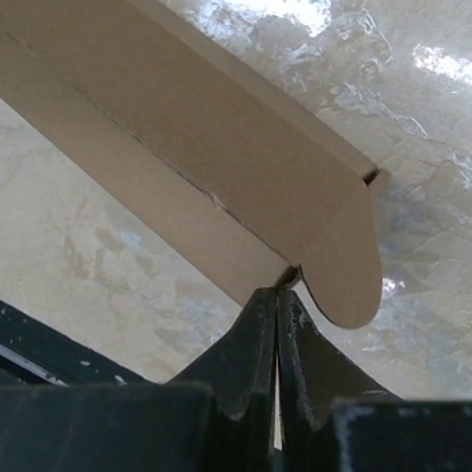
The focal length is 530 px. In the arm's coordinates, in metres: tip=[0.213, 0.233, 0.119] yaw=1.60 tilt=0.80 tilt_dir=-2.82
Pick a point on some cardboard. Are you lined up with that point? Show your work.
Cardboard: at (216, 158)
Spot straight below the gripper: (343, 249)
Offset right in the image ≈ -0.013 m
Offset up in the image ≈ 0.039 m
Image right, in the arm's axes = (cos(yaw), sin(yaw)) = (cos(1.60), sin(1.60)) = (-0.029, 1.000)
Image up, in the arm's axes = (-sin(yaw), cos(yaw)) = (-1.000, -0.029)
Move = offset right × image right + offset up × image up = -0.013 × (-0.029, 1.000) + 0.039 × (-1.000, -0.029) = (-0.039, -0.014) m
Target = tip + move = (0.213, 0.233) + (-0.039, -0.014) = (0.174, 0.219) m
Distance to move = √((-0.039)² + (-0.014)²) = 0.041 m
Lined up (within 0.02 m)? 0.041 ≥ 0.02, so no
